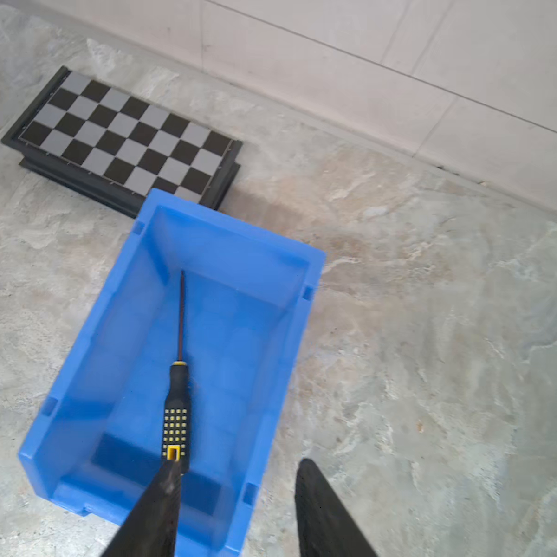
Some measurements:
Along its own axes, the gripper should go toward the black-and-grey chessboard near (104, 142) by 17 centimeters to the left and 7 centimeters up.
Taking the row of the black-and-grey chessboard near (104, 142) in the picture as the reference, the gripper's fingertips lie below it.
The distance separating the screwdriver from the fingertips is 22 centimeters.
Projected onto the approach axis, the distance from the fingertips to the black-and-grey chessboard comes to 35 centimeters.
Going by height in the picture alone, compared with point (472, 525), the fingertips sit higher.
